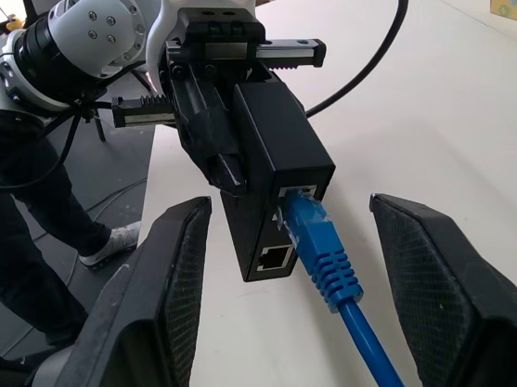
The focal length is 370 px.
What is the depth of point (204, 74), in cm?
15.2
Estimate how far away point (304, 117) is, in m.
0.12
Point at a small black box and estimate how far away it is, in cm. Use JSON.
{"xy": [287, 158], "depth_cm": 10.8}
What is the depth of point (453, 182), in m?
0.25
